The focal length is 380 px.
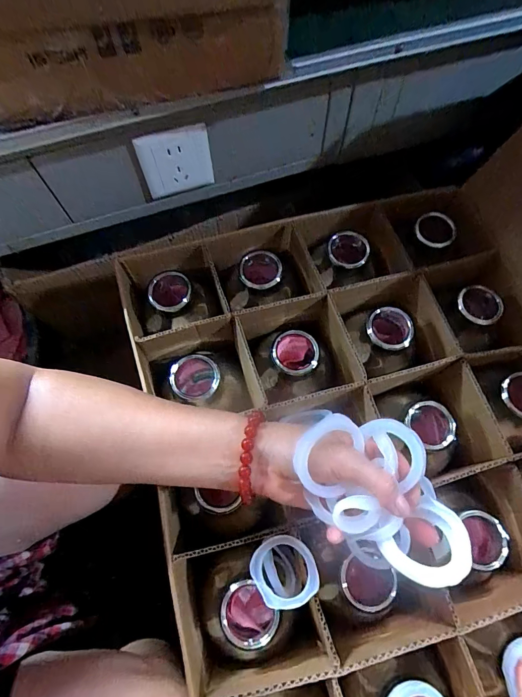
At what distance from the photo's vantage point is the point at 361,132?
20.33 inches

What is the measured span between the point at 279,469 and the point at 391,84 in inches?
19.02

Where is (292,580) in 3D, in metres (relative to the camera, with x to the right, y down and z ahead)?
(0.032, 0.234, 0.382)

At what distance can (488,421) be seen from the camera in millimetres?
404

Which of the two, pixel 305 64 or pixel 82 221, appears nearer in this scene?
pixel 305 64

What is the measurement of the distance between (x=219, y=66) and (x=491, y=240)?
36.0cm

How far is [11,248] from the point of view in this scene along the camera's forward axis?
50.2 cm

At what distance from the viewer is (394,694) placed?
1.028 ft

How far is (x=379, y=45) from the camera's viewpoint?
1.394ft

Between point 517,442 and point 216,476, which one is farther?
point 517,442

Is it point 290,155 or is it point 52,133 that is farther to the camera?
point 290,155

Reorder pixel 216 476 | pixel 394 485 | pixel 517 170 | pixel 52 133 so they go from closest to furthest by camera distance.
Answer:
pixel 394 485
pixel 216 476
pixel 52 133
pixel 517 170

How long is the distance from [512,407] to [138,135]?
506 millimetres

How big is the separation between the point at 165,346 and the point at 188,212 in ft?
0.74

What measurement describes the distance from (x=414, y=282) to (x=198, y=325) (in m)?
0.27

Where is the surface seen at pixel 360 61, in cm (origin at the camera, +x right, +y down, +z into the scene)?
(11.1, -32.1, 42.2)

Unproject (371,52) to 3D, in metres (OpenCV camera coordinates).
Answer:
(0.123, -0.331, 0.422)

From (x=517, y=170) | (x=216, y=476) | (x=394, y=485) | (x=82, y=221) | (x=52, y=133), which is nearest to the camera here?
(x=394, y=485)

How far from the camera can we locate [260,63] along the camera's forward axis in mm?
359

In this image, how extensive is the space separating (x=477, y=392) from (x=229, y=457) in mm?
283

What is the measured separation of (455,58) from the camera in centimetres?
47.3

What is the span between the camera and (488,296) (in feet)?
1.42

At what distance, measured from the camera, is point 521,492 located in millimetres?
374
